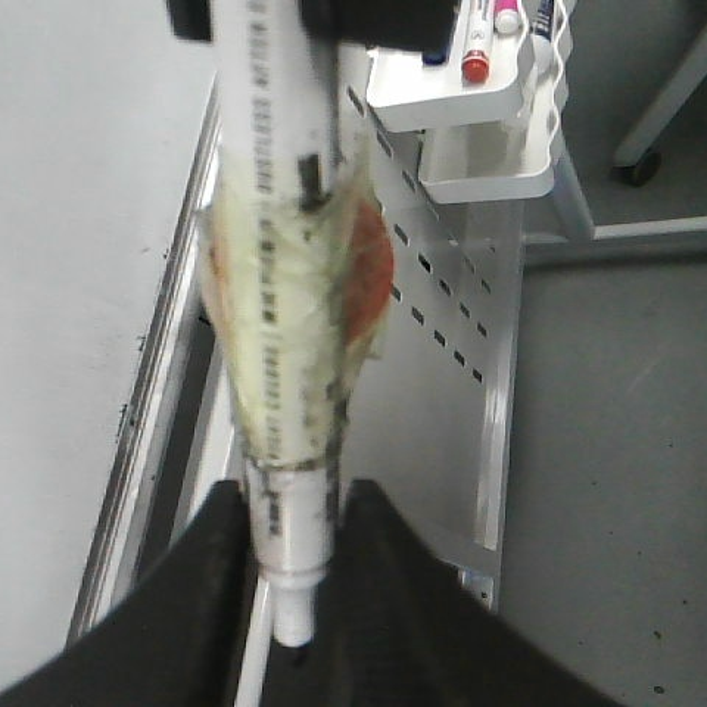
What's the left-right separation from the fingertips to the marker at (476, 62)?
Answer:
right: 10.6 centimetres
How far is the marker at (476, 62) in front of your fingers, counting only the gripper's forward direction?
Answer:
33.3 centimetres
